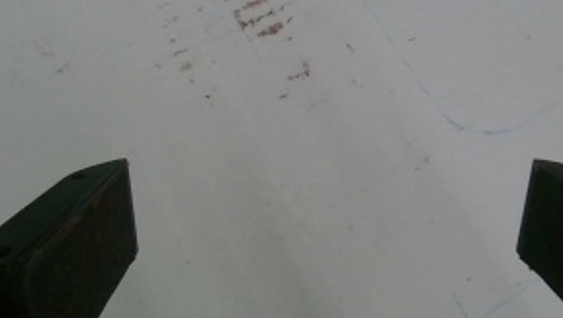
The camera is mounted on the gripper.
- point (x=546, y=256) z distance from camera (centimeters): 8.8
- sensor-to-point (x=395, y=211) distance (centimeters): 22.0
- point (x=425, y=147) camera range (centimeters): 23.3
